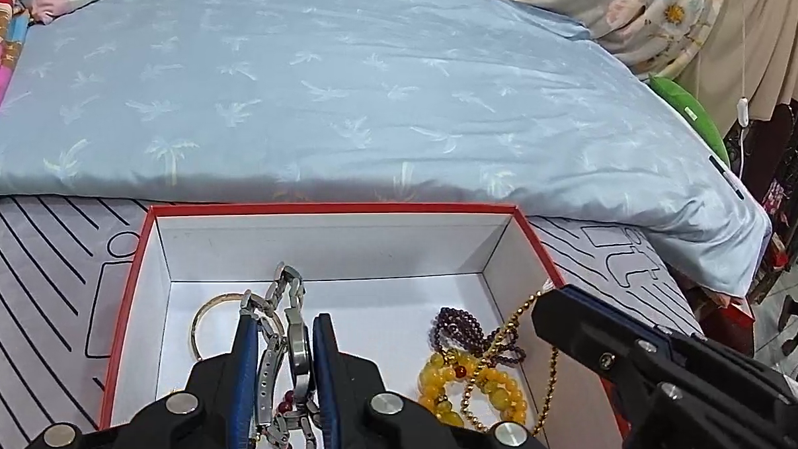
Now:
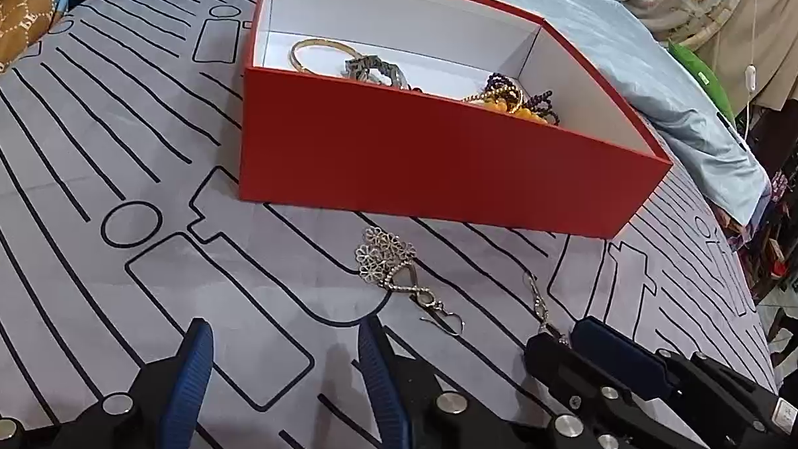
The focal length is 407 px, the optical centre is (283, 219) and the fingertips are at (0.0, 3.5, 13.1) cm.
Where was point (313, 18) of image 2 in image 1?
[218, 260]
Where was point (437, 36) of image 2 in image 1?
[374, 252]
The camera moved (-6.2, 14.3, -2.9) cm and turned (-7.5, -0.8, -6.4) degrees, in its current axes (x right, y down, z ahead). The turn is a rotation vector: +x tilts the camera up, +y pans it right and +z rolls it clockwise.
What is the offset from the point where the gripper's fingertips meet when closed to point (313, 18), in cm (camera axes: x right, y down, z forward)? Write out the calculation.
In image 1: (218, 260)
Lens distortion: too large to triangulate
Depth by eye ≈ 28.0 cm
Right of the camera ≈ 2.3 cm
Down from the camera ≈ -15.2 cm
Offset = (right, down, depth) - fingertips = (2.3, -15.2, 28.0) - (0.0, 3.5, 13.1) = (2.3, -18.7, 14.9) cm
Between the fingers? no
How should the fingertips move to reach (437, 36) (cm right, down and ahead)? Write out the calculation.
In image 1: (374, 252)
Lens distortion: too large to triangulate
Depth by eye ≈ 28.3 cm
Right of the camera ≈ 12.2 cm
Down from the camera ≈ -14.5 cm
Offset = (right, down, depth) - fingertips = (12.2, -14.5, 28.3) - (0.0, 3.5, 13.1) = (12.2, -18.0, 15.2) cm
Between the fingers? no
